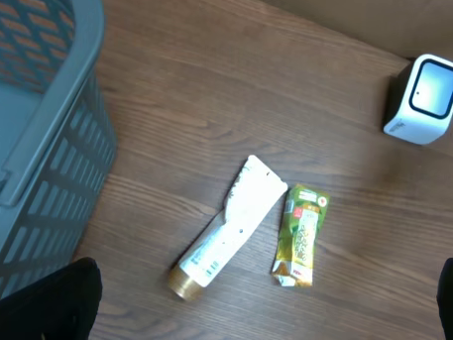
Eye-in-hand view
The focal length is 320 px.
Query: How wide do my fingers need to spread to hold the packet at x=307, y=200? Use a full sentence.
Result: The width of the packet at x=307, y=200 is 4.9 centimetres.
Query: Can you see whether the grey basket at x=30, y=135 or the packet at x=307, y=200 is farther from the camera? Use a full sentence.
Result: Comparing the packet at x=307, y=200 and the grey basket at x=30, y=135, the more distant object is the packet.
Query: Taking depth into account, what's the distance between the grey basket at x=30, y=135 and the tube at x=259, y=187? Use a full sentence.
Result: The straight-line distance between the grey basket at x=30, y=135 and the tube at x=259, y=187 is 30.7 centimetres.
